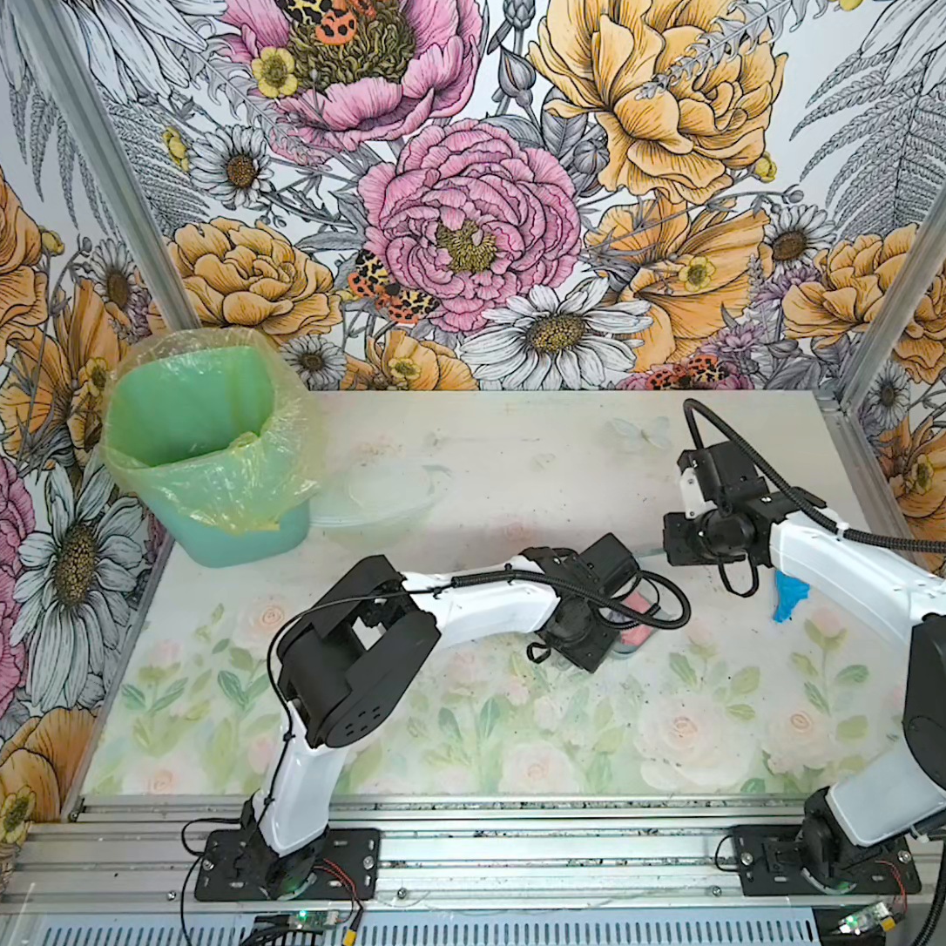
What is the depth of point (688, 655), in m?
0.920
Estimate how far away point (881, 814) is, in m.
0.602
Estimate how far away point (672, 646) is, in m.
0.929
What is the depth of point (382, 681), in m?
0.494
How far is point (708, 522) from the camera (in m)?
0.777
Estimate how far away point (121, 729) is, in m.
0.845
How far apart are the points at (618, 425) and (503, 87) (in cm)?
57.5
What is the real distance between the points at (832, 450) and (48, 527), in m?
1.188
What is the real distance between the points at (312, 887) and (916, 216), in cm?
121.8
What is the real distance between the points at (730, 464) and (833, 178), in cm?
53.0
